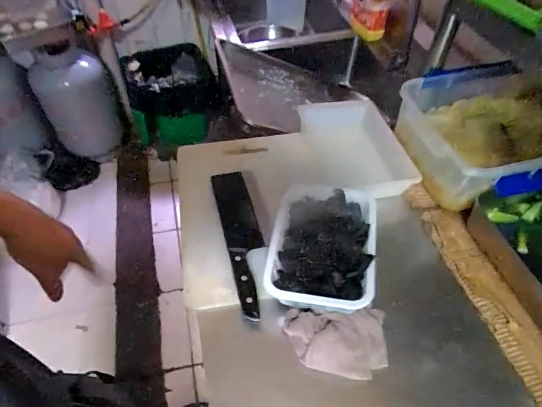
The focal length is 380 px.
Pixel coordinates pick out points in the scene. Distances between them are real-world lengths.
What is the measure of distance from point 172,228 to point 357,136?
3.829 feet

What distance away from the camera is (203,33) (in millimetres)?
1628

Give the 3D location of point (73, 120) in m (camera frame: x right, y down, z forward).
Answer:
(-0.900, -0.377, 1.689)

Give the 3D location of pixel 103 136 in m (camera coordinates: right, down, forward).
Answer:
(-0.802, -0.321, 1.783)

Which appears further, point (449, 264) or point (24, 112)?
point (24, 112)

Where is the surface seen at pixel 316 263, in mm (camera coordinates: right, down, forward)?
(67, 89, 564)

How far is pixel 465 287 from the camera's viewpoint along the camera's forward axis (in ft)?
1.991

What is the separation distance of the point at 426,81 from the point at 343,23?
107.6 centimetres

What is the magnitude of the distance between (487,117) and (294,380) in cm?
63.2

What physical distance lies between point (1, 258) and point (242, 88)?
30.53 inches

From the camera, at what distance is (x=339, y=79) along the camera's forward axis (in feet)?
4.002

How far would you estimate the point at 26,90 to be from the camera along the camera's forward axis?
1.570 meters

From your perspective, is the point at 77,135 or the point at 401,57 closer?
the point at 401,57

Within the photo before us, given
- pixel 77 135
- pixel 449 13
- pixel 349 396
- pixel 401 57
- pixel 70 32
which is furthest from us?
pixel 77 135

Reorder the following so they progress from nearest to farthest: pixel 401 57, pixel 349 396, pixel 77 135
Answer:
pixel 349 396 < pixel 401 57 < pixel 77 135

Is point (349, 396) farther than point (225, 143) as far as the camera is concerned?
No

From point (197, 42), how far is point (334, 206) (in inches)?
55.47

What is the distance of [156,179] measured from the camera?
1.853 metres

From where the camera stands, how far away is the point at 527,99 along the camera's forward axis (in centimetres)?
74.8

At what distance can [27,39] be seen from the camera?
1419 millimetres

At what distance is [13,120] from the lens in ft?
5.270

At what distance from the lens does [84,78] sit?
1625 millimetres

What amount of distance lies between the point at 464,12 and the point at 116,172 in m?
1.636
